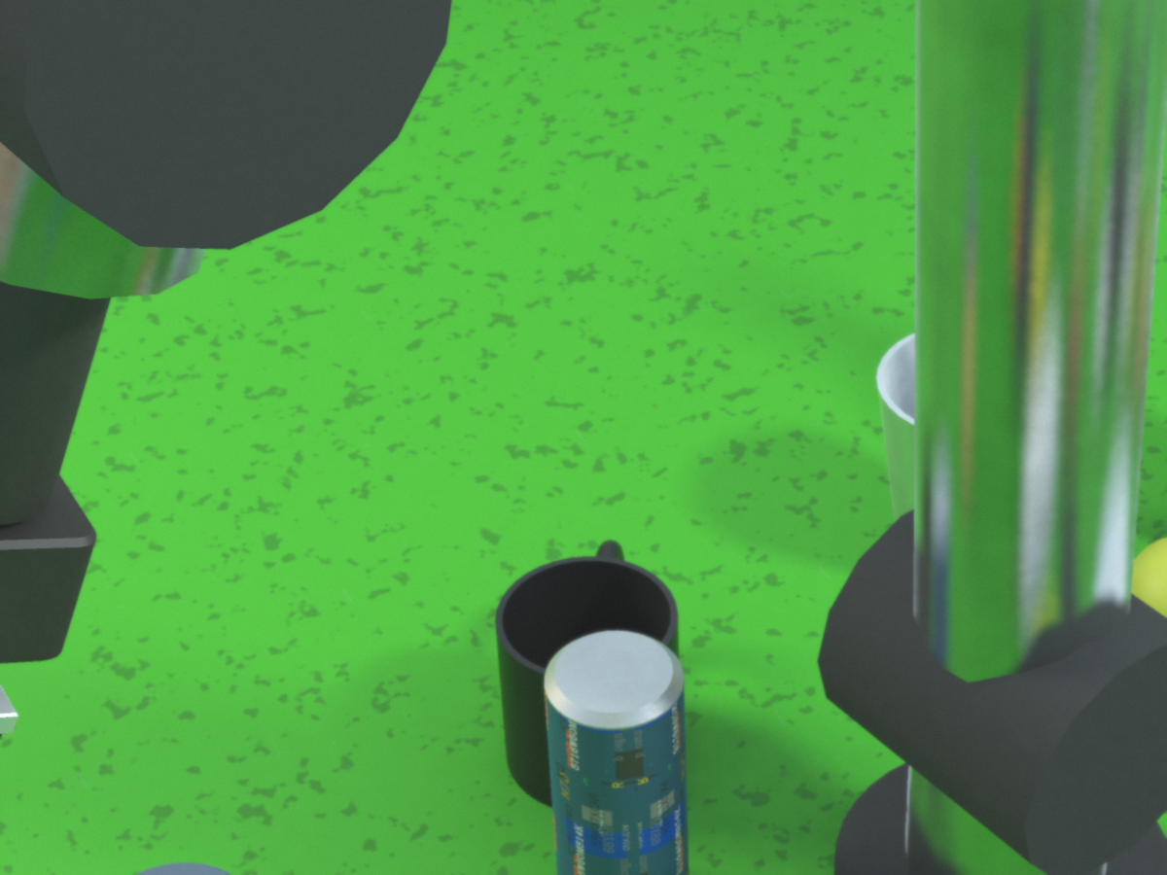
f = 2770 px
Range to the spot at pixel (942, 772)? Reply in plain English. Roughly 1.012 meters.
What's the range from the camera to the spot at pixel (901, 796)? Reply in plain English. The camera is 1.127 meters from the spot at pixel (901, 796).
What's the z-distance of the spot at pixel (835, 664) from the camera? Reply in plain English. Somewhere near 1.041 meters.
I'd like the distance from the camera to the spot at pixel (388, 49). Reply in plain English. That's 0.584 meters.
depth from camera for the spot at pixel (919, 857)
Reply in plain English. Its depth is about 1.077 meters.
How far apart are the spot at pixel (919, 857) and the spot at pixel (835, 664) in real space, point to point? Reply in plain English. It's about 0.093 meters.
From the camera, how far is the spot at pixel (1164, 201)? Reply in plain English. Around 1.514 meters.
How far away does the spot at pixel (950, 697) sit from the point where this was shot? Reply in plain English. 0.997 meters.
